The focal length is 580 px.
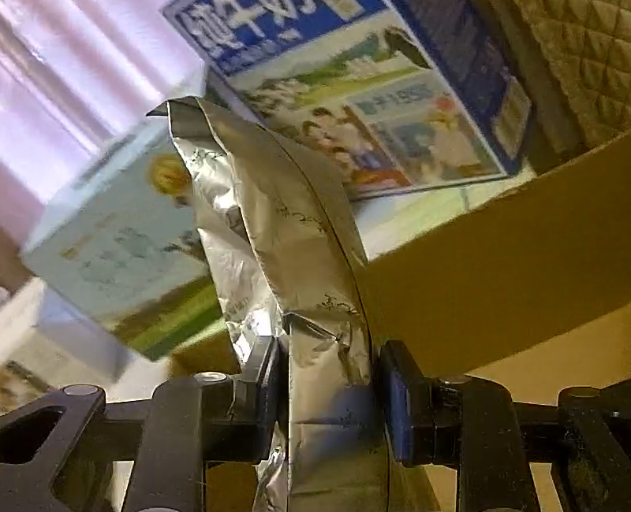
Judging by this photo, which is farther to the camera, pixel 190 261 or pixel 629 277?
pixel 190 261

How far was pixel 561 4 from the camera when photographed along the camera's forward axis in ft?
1.540

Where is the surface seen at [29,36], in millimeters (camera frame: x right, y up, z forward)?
(-742, 552, 1320)

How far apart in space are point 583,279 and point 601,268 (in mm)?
13

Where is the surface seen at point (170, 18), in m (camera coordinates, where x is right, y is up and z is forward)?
(-0.134, 0.216, 0.501)

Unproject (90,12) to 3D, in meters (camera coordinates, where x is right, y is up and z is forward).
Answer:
(-0.565, 0.598, 1.306)

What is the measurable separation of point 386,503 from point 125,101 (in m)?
1.517

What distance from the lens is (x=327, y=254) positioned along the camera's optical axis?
13.2 cm

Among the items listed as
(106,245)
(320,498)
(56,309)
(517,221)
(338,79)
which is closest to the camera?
(320,498)

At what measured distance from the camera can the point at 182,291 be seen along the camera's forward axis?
61.1 cm

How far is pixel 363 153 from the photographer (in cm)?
54.7

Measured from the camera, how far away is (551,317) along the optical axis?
0.347 meters

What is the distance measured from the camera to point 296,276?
12.7cm

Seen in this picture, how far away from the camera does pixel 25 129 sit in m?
1.500

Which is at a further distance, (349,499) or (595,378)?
(595,378)

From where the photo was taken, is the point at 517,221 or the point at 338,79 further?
the point at 338,79

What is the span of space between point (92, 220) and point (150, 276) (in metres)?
0.087

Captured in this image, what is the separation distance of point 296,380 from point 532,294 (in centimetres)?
25.5

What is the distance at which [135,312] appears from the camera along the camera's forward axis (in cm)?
62.2

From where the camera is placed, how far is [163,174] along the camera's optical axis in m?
0.528

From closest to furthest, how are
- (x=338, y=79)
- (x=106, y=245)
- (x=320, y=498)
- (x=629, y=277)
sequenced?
1. (x=320, y=498)
2. (x=629, y=277)
3. (x=338, y=79)
4. (x=106, y=245)

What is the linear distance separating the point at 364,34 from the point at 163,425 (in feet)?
1.296

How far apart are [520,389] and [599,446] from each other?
0.304 m
